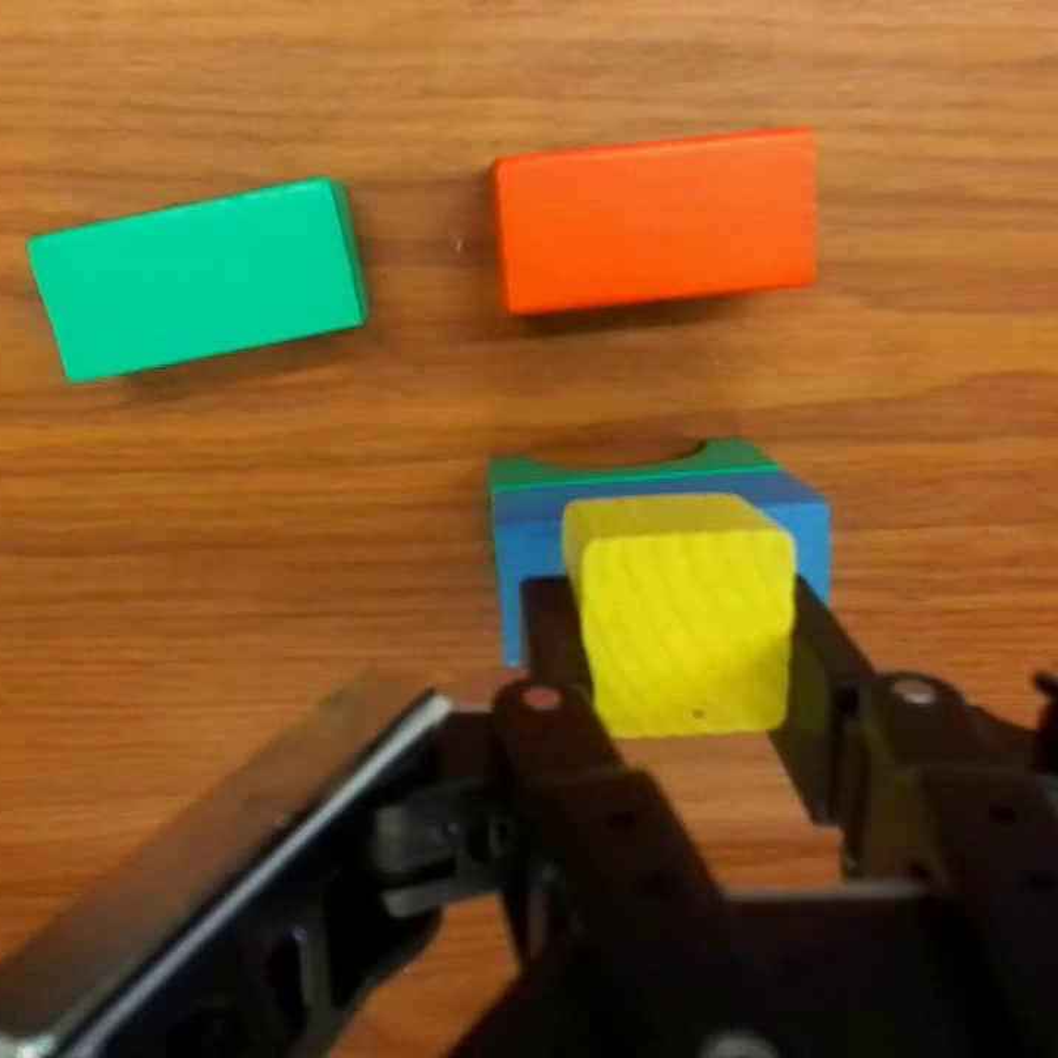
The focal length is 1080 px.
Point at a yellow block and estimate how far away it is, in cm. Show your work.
Location: (681, 560)
Edge pixels: (582, 619), (792, 609)
Size in the image = sqrt((792 - 582)^2 + (619 - 609)^2) = 210 px
Actual size: about 2.9 cm
Distance from the camera = focal length * actual size / size in the image = 1080 * 2.9 / 210 = 14.9 cm
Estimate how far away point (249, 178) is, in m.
0.23
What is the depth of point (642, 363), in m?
0.24
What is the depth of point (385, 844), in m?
0.11
